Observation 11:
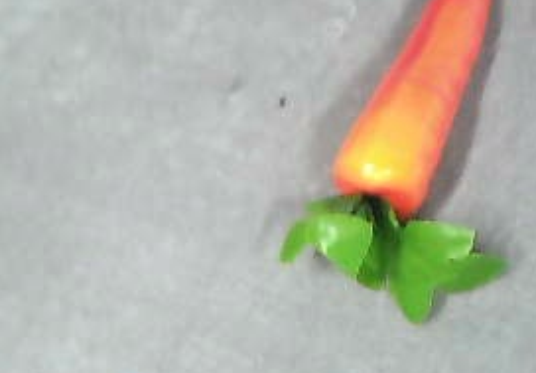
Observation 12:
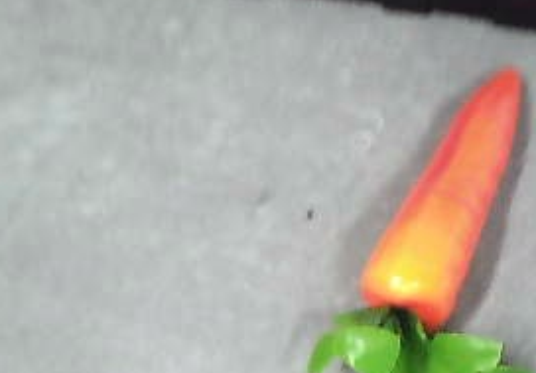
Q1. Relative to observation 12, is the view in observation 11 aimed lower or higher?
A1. Lower.

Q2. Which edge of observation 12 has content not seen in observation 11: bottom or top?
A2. Top.

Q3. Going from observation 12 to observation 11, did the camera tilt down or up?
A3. Down.

